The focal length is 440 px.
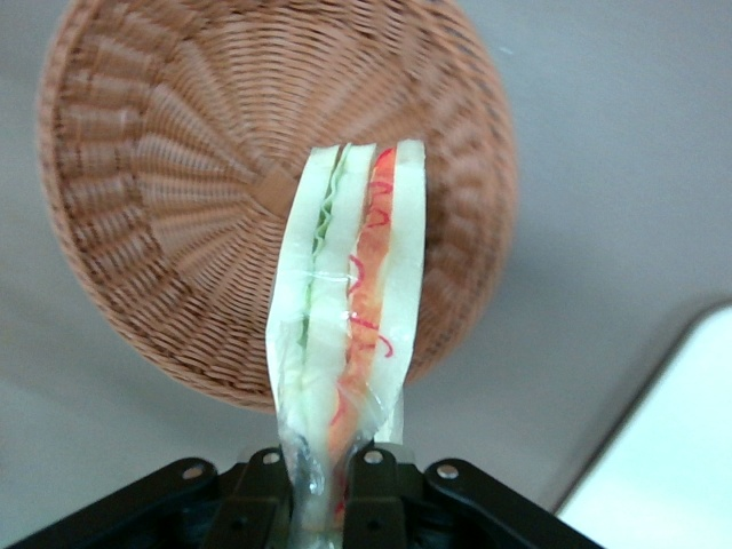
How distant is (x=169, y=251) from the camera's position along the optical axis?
0.329 metres

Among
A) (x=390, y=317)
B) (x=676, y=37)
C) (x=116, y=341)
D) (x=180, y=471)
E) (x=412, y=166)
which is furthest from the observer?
(x=116, y=341)

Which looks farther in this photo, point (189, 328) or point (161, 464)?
point (161, 464)

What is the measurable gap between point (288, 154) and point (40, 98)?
0.488 ft

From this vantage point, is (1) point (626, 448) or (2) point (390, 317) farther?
(1) point (626, 448)

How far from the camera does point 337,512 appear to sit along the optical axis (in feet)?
0.382

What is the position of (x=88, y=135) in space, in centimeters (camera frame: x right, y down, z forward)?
(-18.2, -9.4, 28.5)

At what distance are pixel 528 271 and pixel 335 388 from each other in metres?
0.215

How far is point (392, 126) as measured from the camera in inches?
10.86

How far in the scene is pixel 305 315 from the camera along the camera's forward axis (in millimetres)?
139

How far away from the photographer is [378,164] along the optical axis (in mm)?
171

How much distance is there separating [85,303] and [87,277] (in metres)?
0.092

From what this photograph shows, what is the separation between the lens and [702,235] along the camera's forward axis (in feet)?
0.914

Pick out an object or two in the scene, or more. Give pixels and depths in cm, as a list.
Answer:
- sandwich [349,333]: 13.6 cm

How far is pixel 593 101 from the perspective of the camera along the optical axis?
265 mm

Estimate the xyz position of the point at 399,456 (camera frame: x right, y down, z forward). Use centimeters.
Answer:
(0.9, 5.0, 12.5)

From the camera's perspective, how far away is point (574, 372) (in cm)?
32.1

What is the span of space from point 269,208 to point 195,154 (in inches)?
2.48
